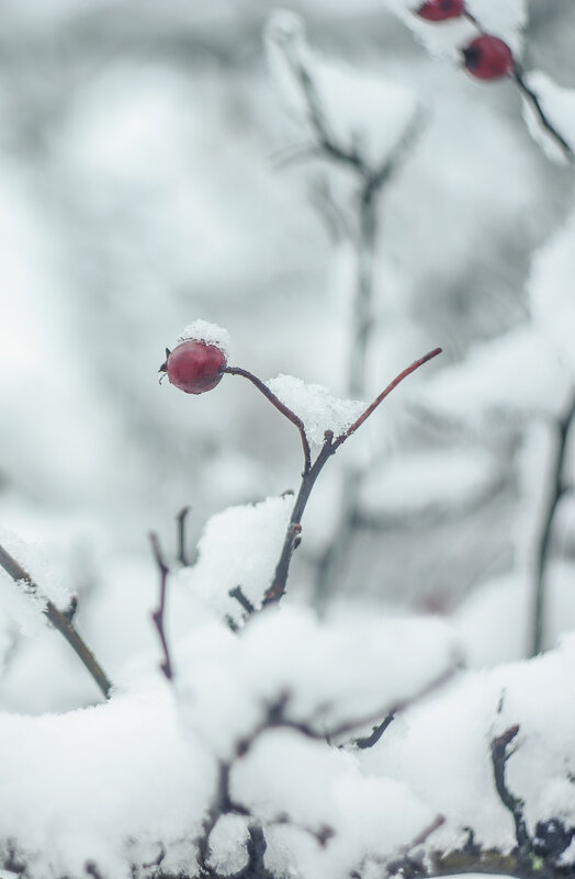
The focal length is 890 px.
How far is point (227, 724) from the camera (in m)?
0.154
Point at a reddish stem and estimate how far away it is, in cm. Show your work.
Location: (385, 394)
Edges: (334, 444), (441, 348)
Span in pixels = √((441 − 334)² + (444 − 348)²) = 144 px
Real span ≈ 2.8 cm
Distance from the camera = focal length × real span / span in pixels = 890 × 2.8 / 144 = 17.3 cm
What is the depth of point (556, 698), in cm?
18.0
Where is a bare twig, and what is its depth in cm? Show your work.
Location: (161, 606)
Edges: (156, 534), (168, 679)
Span in pixels = √((168 − 156)² + (679 − 534)²) = 145 px
Real span ≈ 2.5 cm
Distance from the camera = focal length × real span / span in pixels = 890 × 2.5 / 145 = 15.3 cm
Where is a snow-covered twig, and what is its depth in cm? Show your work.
Location: (315, 473)
Edges: (262, 603), (436, 348)
Span in pixels = √((436 − 262)² + (603 − 348)²) = 309 px
Real span ≈ 5.9 cm
Distance from the camera = focal length × real span / span in pixels = 890 × 5.9 / 309 = 17.0 cm
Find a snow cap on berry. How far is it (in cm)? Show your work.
Location: (206, 335)
Edges: (183, 329), (228, 341)
Span in pixels = √((228 − 183)² + (341 − 329)²) = 47 px
Real span ≈ 1.0 cm
Distance from the camera = focal length × real span / span in pixels = 890 × 1.0 / 47 = 18.9 cm
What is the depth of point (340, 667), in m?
0.152
